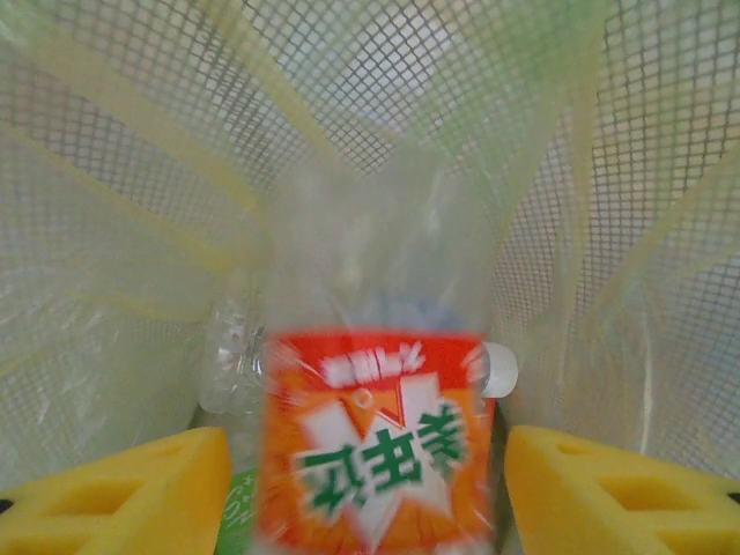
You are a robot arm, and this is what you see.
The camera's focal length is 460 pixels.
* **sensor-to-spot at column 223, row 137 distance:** 13.1 cm
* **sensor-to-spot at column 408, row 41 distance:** 11.3 cm
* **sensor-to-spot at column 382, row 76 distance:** 12.3 cm
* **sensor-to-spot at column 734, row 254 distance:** 11.8 cm
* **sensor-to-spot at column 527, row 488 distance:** 8.2 cm
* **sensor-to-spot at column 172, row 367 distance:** 23.2 cm
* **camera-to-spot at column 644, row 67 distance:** 10.1 cm
